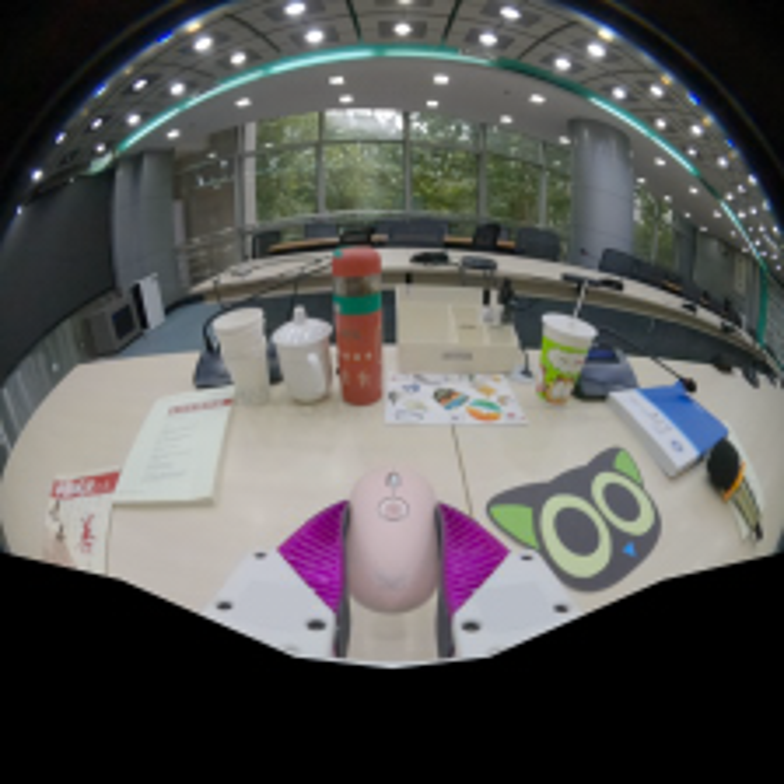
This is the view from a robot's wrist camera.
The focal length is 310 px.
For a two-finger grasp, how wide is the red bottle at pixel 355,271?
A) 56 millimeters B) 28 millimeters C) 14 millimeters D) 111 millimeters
A) 56 millimeters

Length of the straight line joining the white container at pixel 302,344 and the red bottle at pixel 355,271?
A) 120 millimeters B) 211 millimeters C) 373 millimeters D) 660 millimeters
A) 120 millimeters

